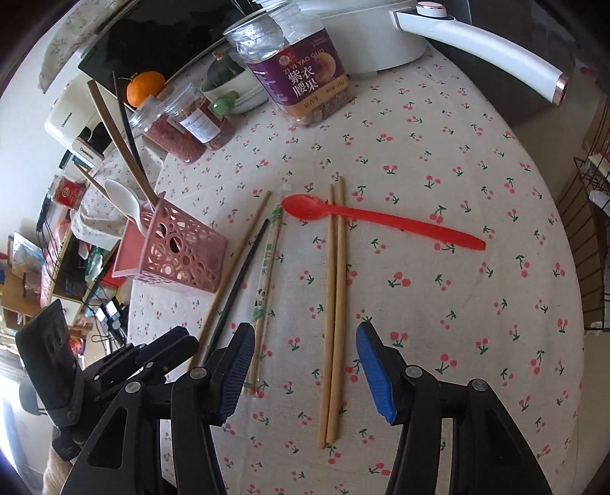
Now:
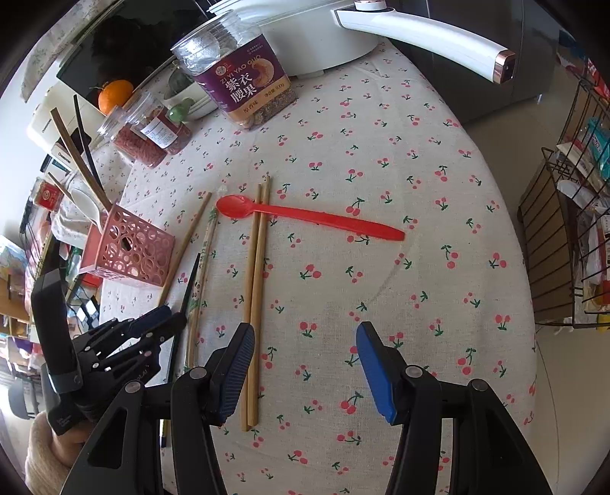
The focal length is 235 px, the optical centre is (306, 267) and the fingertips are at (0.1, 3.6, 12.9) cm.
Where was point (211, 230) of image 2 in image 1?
[276, 231]
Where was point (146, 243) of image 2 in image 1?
[197, 244]
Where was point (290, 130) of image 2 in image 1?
[355, 130]
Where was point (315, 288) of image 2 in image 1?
[405, 296]
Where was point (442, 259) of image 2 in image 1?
[517, 268]
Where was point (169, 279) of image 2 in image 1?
[223, 285]
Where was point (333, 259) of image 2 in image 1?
[421, 267]
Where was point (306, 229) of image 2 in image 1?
[390, 235]
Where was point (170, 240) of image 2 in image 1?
[223, 241]
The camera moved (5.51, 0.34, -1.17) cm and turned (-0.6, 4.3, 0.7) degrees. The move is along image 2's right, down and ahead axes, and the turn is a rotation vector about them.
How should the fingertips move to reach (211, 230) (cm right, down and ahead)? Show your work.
Match in image 1: (276, 231)
Lens distortion: too large to triangulate
Depth by eye ≈ 23.6 cm
Right of the camera ≈ -10.2 cm
Down from the camera ≈ -4.1 cm
From the fingertips = (right, down, depth) - fingertips = (-10.2, -4.1, 23.6) - (0.1, 3.6, 12.9) = (-10.3, -7.7, 10.7) cm
Between the fingers? no
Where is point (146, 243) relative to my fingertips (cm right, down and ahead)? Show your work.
Match in image 1: (197, 244)
Lens distortion: too large to triangulate
Depth by eye ≈ 21.9 cm
Right of the camera ≈ -18.0 cm
Down from the camera ≈ -2.8 cm
From the fingertips = (right, down, depth) - fingertips = (-18.0, -2.8, 21.9) - (0.1, 3.6, 12.9) = (-18.1, -6.4, 9.0) cm
Between the fingers? no
